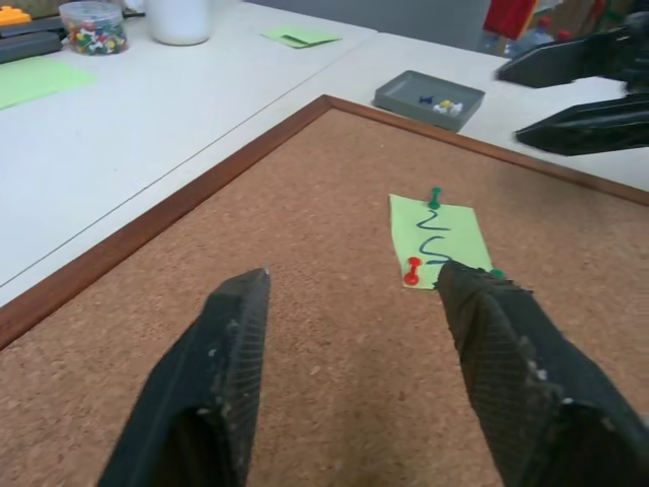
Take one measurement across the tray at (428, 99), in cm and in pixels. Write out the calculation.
Physical span ≈ 9.4 cm
Opposite edges: (382, 86), (474, 113)
Apparent span = √((474 − 382)² + (113 − 86)²) = 96 px
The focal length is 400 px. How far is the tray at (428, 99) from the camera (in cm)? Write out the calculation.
Depth = focal length × physical span / apparent span = 400 × 9.4 / 96 = 39.2 cm
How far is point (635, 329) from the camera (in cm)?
18.9
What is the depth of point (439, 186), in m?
0.27
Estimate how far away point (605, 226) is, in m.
0.25
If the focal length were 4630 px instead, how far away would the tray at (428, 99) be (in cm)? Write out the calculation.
Depth = focal length × physical span / apparent span = 4630 × 9.4 / 96 = 453.4 cm
